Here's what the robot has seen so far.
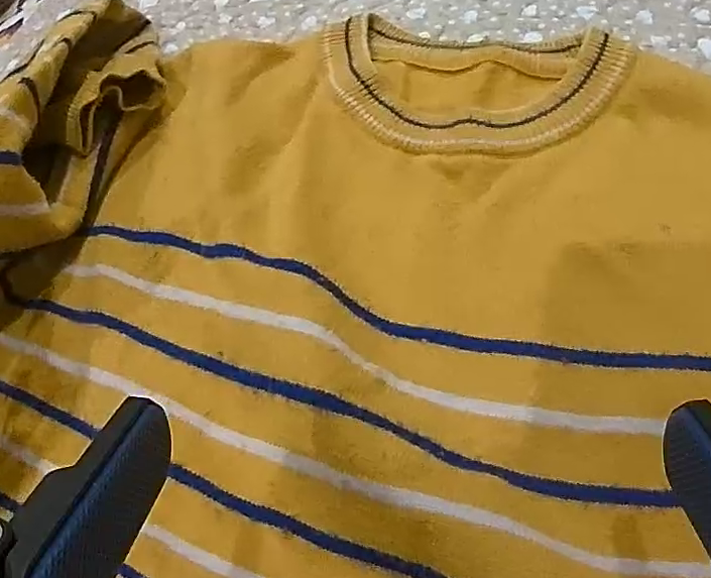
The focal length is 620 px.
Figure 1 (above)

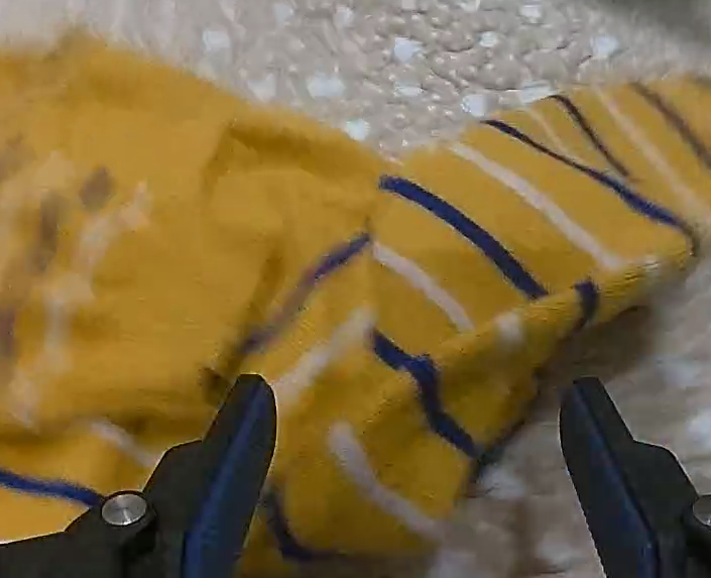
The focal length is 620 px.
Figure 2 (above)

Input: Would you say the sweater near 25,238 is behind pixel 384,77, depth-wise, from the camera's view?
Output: no
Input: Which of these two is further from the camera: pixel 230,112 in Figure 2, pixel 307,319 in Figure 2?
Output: pixel 230,112 in Figure 2
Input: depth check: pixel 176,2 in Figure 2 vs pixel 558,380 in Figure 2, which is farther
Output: pixel 176,2 in Figure 2
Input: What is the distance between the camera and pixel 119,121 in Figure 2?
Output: 22.8 cm
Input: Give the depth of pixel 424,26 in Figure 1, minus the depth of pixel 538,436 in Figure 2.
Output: 13.9 cm
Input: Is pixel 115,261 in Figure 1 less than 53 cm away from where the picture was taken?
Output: yes
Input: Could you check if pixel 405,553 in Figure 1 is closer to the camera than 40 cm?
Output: yes
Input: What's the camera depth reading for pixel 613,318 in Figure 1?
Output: 18.7 cm
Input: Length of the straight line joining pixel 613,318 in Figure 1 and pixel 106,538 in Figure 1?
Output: 16.0 cm
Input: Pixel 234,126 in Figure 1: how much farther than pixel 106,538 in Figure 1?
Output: 18.6 cm
